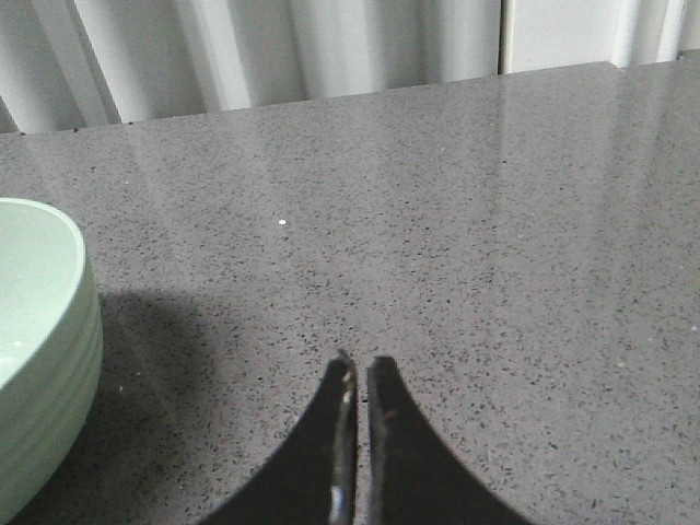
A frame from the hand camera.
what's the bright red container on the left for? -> the container on the left is actually pale green, not red, and i can't tell what it's for.
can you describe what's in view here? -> a speckled grey surface takes up most of the view, with part of a pale green rounded container at the left edge. something white with vertical folds or ridges runs along the back. the dark gripper tips poke in from the bottom and there's nothing between them and the back edge of the surface.
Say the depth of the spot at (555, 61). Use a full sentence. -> From the viewpoint of this photo, the spot at (555, 61) is 60.3 cm away.
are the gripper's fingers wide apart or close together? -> close together
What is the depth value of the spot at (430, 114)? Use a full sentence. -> The distance from the camera to the spot at (430, 114) is 55.6 cm.
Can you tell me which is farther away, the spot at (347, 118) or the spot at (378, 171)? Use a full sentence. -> Between the spot at (347, 118) and the spot at (378, 171), the greater distance from the camera belongs to the spot at (347, 118).
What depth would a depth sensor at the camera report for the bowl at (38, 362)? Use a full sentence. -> Looking through the camera, the bowl at (38, 362) is about 19.1 cm away.
